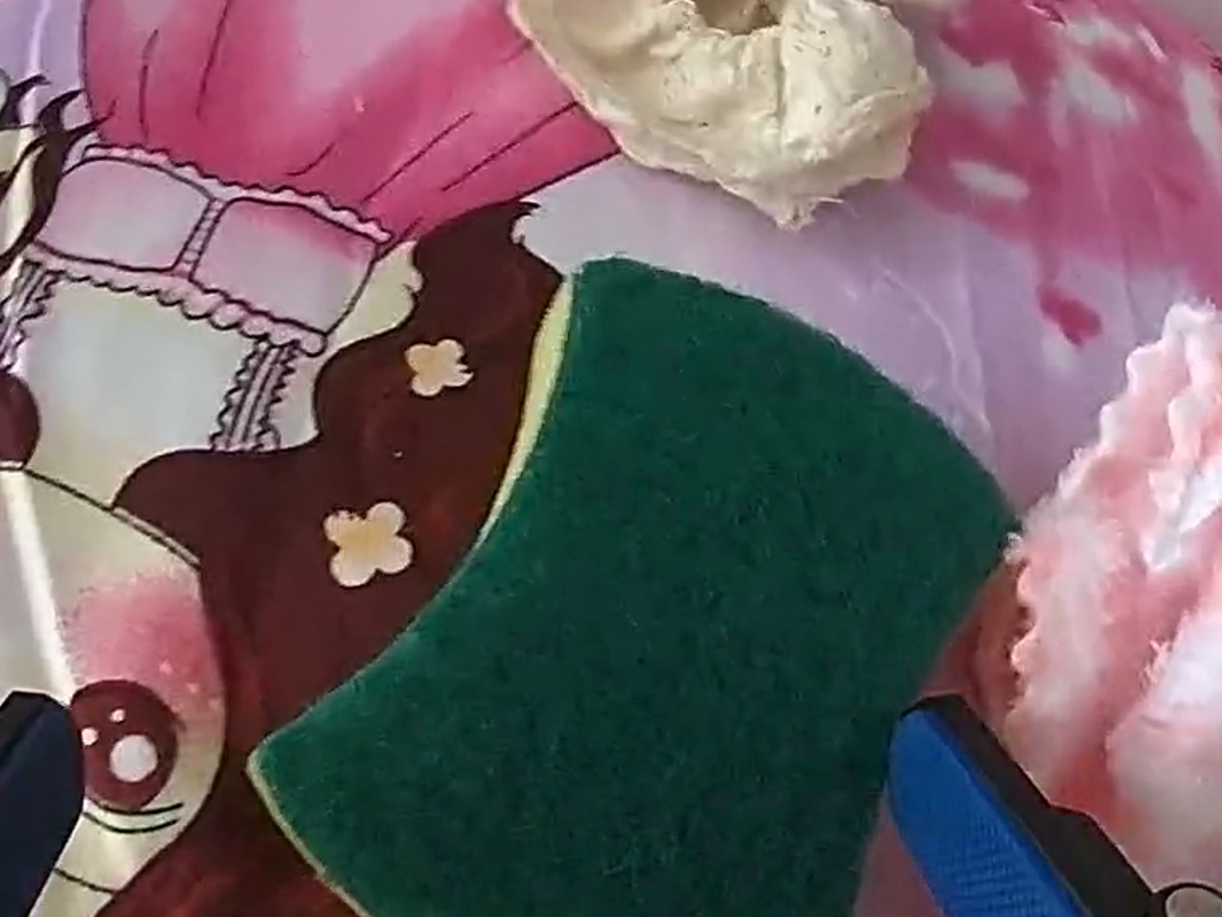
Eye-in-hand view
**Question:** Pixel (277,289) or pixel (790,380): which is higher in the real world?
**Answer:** pixel (790,380)

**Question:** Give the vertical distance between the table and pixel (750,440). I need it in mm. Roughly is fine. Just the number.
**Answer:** 29

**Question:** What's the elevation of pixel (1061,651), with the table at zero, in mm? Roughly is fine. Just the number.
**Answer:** 35

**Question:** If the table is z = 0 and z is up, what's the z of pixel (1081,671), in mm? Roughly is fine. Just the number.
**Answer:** 37

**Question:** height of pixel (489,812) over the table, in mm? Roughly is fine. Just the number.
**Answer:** 29

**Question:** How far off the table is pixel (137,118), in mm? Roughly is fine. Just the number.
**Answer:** 0

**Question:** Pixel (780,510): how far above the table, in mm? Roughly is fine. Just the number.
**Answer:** 29

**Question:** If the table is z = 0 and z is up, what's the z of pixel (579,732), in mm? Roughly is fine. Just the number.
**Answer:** 29

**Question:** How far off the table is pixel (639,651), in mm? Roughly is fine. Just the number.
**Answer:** 29

